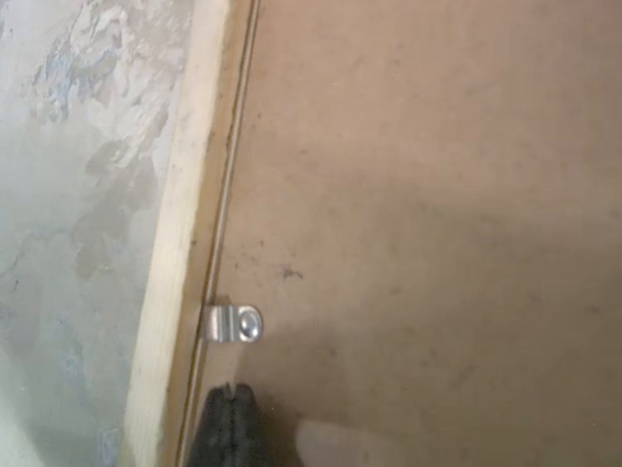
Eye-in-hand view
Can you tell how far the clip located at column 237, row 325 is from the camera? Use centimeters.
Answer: 10.9 cm
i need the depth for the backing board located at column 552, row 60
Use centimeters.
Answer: 7.7 cm
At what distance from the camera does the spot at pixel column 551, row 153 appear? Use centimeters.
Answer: 7.7 cm
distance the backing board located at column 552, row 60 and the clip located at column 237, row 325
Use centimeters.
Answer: 8.2 cm
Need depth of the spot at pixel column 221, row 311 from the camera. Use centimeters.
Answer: 11.0 cm
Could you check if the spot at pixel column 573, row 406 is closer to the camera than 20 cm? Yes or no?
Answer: Yes
